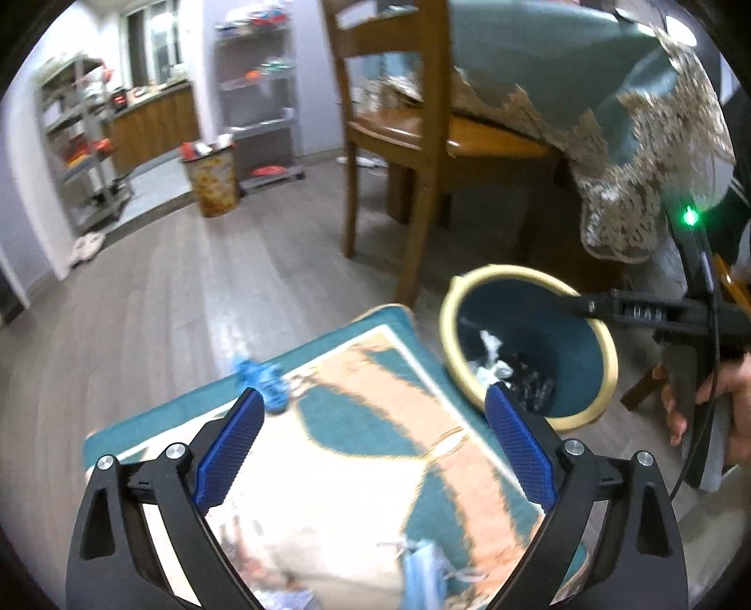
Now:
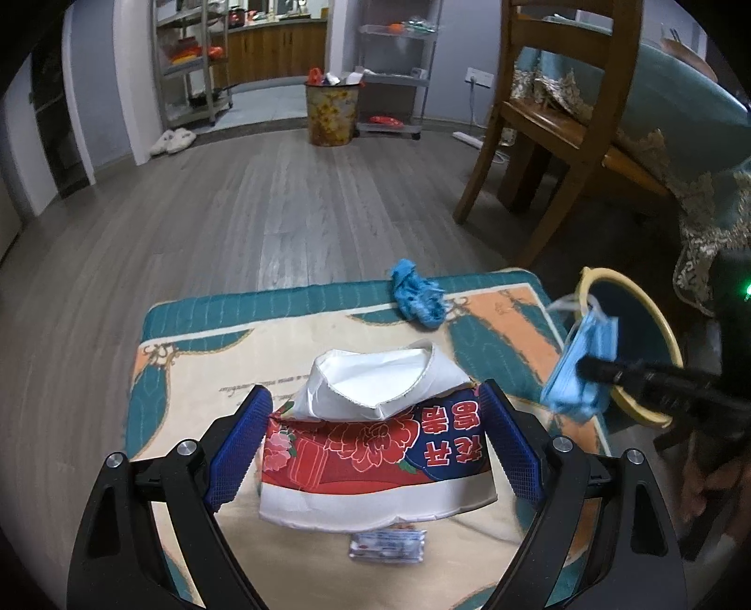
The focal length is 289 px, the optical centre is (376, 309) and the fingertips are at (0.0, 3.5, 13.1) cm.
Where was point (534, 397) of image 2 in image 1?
[400, 451]
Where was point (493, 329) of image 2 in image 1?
[344, 392]
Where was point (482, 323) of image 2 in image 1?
[331, 390]
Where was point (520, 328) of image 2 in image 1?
[376, 381]
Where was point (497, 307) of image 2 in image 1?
[348, 366]
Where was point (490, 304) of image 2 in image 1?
[338, 367]
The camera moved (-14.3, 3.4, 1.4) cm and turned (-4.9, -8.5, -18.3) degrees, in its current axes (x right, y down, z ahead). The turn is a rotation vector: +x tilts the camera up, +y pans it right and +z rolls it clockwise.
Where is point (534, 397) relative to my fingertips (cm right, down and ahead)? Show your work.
Match in image 1: (400, 451)
Lens distortion: too large to triangulate
Depth by eye ≈ 25.7 cm
Right of the camera ≈ 16.4 cm
Down from the camera ≈ 9.1 cm
From the fingertips = (right, down, depth) − fingertips = (16.4, 9.1, 25.7) − (0.0, 3.5, 13.1) = (16.4, 5.6, 12.6) cm
Would the fingertips close on that exact spot? no
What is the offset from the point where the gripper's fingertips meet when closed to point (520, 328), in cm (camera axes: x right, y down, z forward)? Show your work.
Match in image 1: (376, 381)
Lens distortion: too large to triangulate
Depth by eye ≈ 30.6 cm
Right of the camera ≈ 16.8 cm
Down from the camera ≈ 2.2 cm
From the fingertips = (right, down, depth) − fingertips = (16.8, 2.2, 30.6) − (0.0, 3.5, 13.1) = (16.8, -1.3, 17.5) cm
Would the fingertips close on that exact spot? no
